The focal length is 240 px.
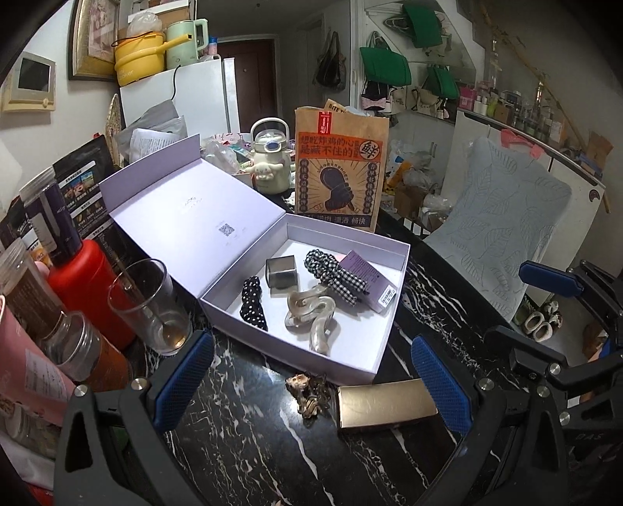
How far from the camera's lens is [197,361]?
8.9cm

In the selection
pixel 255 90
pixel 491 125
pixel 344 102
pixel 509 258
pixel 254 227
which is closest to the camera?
pixel 254 227

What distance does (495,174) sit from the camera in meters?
0.62

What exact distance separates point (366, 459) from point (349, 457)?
1.7 cm

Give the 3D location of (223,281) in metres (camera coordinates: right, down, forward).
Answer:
(-0.116, 0.025, 0.303)

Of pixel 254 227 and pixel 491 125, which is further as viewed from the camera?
pixel 491 125

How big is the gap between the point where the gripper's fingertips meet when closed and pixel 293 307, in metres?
0.15

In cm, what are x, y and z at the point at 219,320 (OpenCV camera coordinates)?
(-11.6, 7.2, 28.1)

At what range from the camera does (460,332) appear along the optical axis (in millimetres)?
288

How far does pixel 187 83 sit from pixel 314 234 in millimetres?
887

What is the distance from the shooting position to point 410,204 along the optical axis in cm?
174.7

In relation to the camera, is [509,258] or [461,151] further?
[461,151]

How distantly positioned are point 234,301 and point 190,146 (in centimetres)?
30.6

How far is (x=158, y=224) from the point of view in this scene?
299 millimetres

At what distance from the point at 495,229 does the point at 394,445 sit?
789 mm

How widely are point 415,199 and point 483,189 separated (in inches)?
42.25

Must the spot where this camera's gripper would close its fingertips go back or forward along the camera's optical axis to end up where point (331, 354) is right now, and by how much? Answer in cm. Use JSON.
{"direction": "forward", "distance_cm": 14.4}

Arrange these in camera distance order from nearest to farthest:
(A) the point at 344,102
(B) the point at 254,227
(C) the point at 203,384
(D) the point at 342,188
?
(C) the point at 203,384 < (B) the point at 254,227 < (D) the point at 342,188 < (A) the point at 344,102

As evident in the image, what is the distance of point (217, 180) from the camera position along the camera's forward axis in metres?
0.39

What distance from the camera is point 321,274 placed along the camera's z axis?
0.31 metres

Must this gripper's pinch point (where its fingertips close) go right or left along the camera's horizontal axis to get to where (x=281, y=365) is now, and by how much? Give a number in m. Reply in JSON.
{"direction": "left", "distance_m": 0.034}

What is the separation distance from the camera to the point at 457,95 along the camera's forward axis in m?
1.63

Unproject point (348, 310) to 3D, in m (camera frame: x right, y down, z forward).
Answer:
(0.052, 0.064, 0.324)

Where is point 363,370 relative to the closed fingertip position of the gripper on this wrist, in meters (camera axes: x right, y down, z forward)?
(0.049, 0.065, 0.074)

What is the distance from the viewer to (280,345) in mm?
243

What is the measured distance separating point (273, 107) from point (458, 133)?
119.68 inches

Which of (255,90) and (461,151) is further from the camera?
(255,90)
